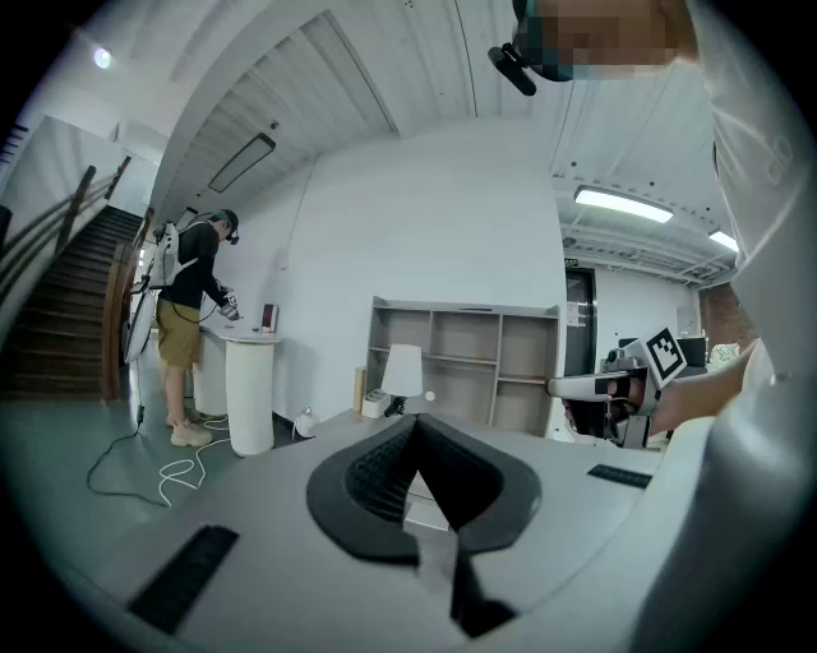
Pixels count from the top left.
[request] How wide must the gripper open to fit around the white shade near (404,367)? Reply in plain English.
[reply] My estimate is 132 mm.
[request] Work out how far the white shade near (404,367) is from the camera's viewpoint. Reply in plain English.
[reply] 684 mm or so.
